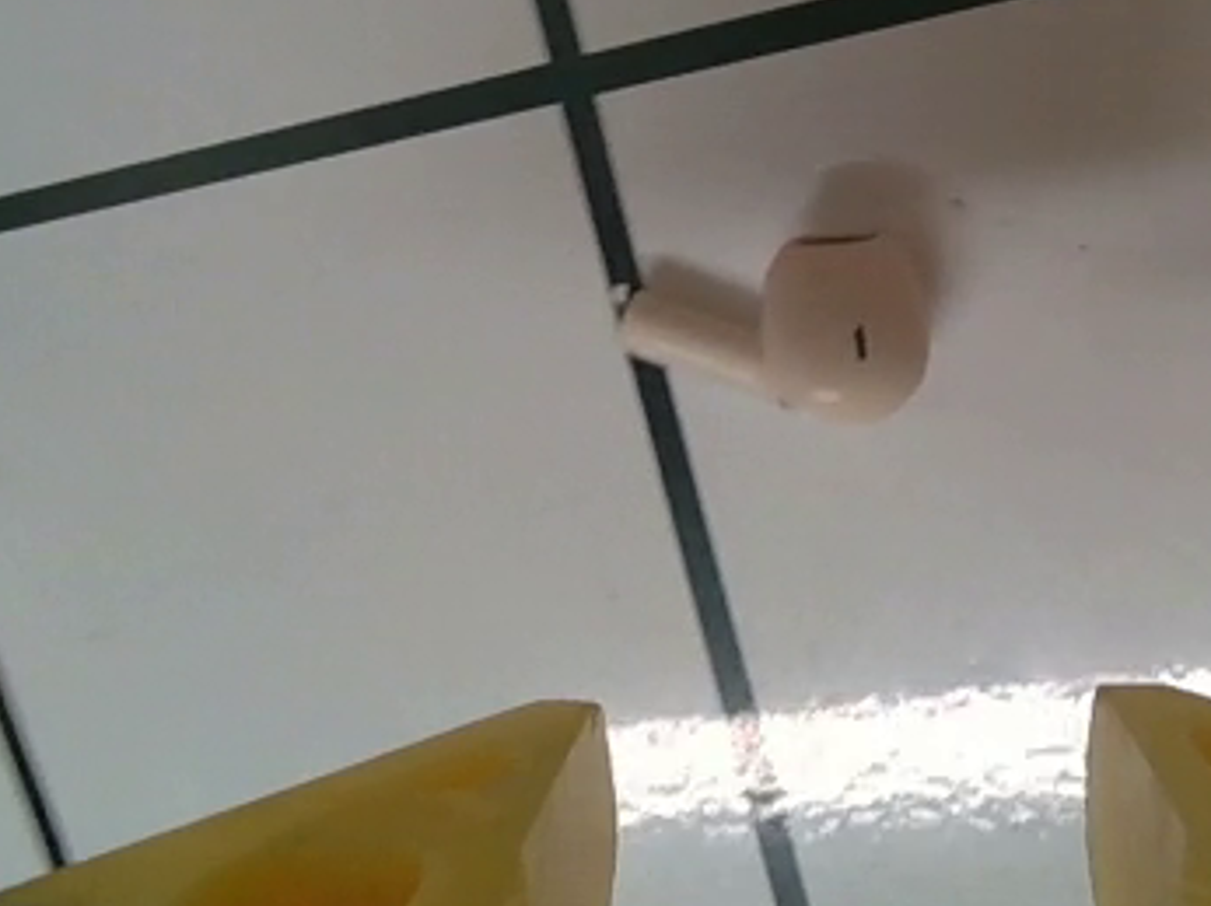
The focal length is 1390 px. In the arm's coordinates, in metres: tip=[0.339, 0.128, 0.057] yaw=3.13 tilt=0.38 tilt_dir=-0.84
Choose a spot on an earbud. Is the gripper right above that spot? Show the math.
Earbud: at (834, 348)
Going straight down, the gripper lands at: (961, 521)
Error right in the picture ≈ -0.010 m
Error up in the picture ≈ 0.020 m
Picture right, in the arm's axes = (cos(yaw), sin(yaw)) = (cos(3.13), sin(3.13)) = (-1.000, 0.012)
Picture up, in the arm's axes = (-sin(yaw), cos(yaw)) = (-0.012, -1.000)
Move = error right * picture right + error up * picture up = -0.010 * (-1.000, 0.012) + 0.020 * (-0.012, -1.000) = (0.010, -0.020) m
New position = tip + move = (0.339, 0.128) + (0.010, -0.020) = (0.349, 0.108) m
Distance to move = sqrt(0.010^2 + (-0.020)^2) = 0.022 m
Lined up (within 0.02 m)? 0.022 >= 0.02, so no
